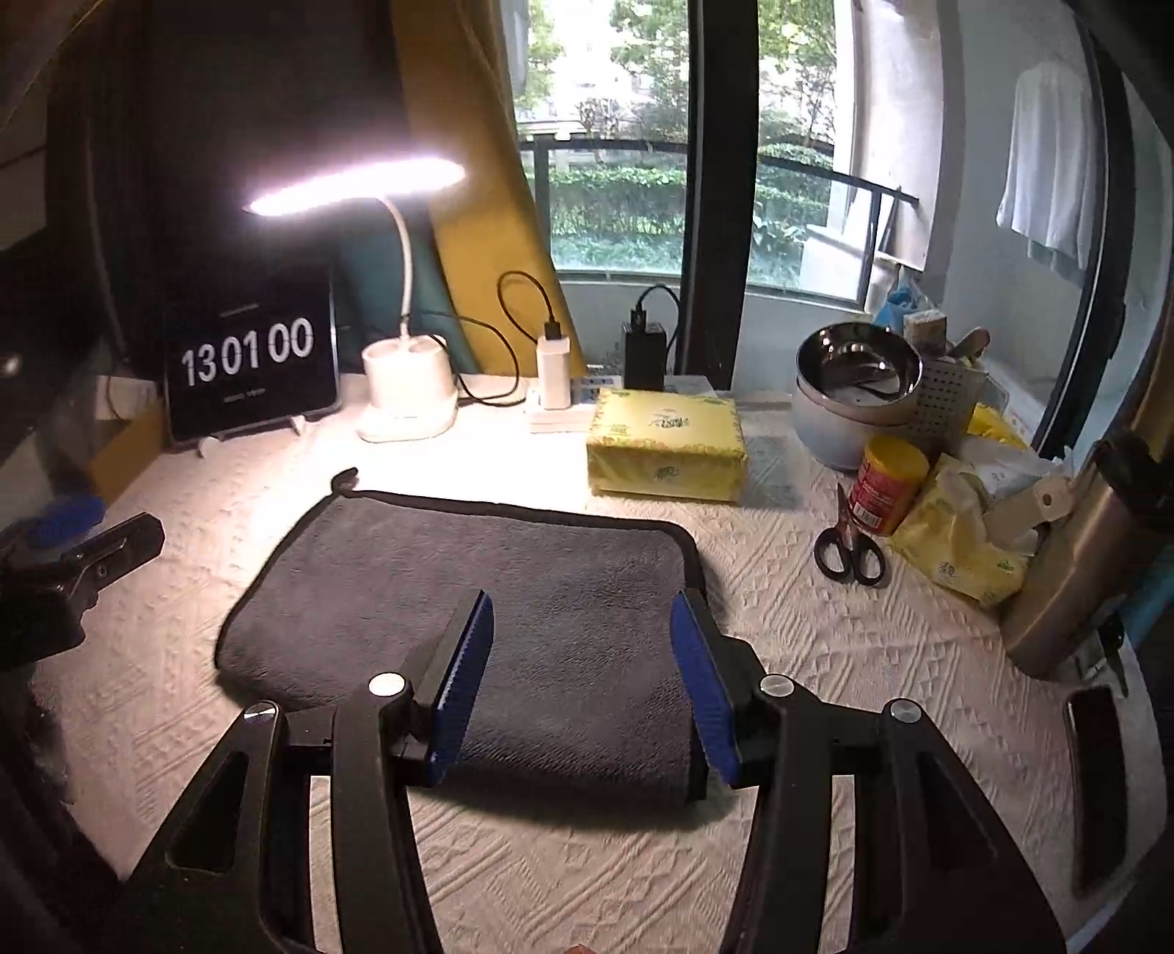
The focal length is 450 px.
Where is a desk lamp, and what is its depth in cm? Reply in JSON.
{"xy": [409, 372], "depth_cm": 42.2}
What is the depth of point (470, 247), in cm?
38.6
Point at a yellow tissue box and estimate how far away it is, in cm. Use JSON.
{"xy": [650, 442], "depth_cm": 32.6}
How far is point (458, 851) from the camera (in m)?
0.15
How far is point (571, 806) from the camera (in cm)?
17.4
